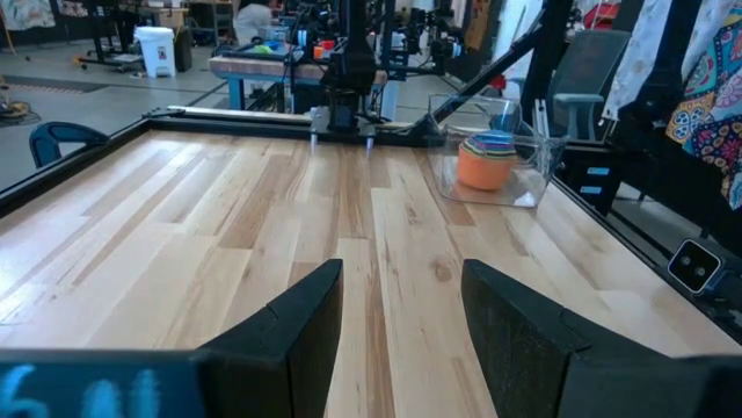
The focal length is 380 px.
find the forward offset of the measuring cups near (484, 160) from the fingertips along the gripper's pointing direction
40.3 cm
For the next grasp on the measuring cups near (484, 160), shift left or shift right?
Right
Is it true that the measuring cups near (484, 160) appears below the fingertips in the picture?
No
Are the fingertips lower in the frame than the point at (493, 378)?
No
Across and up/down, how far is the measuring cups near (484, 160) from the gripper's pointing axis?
13.7 cm right, 5.2 cm down
